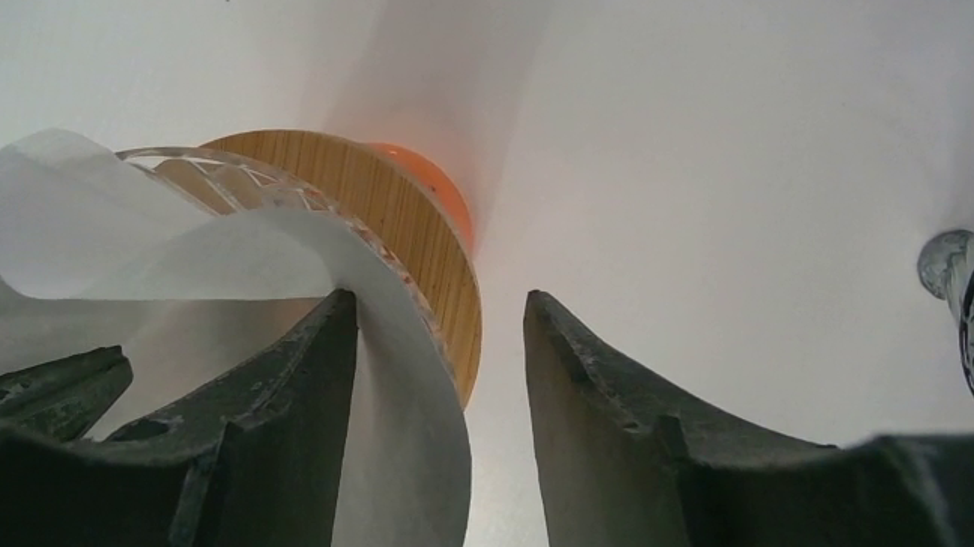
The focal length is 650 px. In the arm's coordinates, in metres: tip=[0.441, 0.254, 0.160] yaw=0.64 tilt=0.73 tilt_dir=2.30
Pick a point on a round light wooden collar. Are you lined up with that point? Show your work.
Round light wooden collar: pixel (373, 190)
Where the gripper would land, going straight down: (444, 287)
Offset right in the picture ~ -0.017 m
Offset up in the picture ~ 0.024 m
Picture right, in the arm's axes = (cos(yaw), sin(yaw)) = (cos(0.64), sin(0.64)) = (0.802, 0.597)
Picture up, in the arm's axes = (-sin(yaw), cos(yaw)) = (-0.597, 0.802)
Move = offset right * picture right + offset up * picture up = -0.017 * (0.802, 0.597) + 0.024 * (-0.597, 0.802) = (-0.028, 0.009) m
New position = tip + move = (0.441, 0.254) + (-0.028, 0.009) = (0.413, 0.263) m
Length of the move = sqrt((-0.028)**2 + 0.009**2) = 0.029 m
Lined up (within 0.02 m)? 0.029 >= 0.02, so no
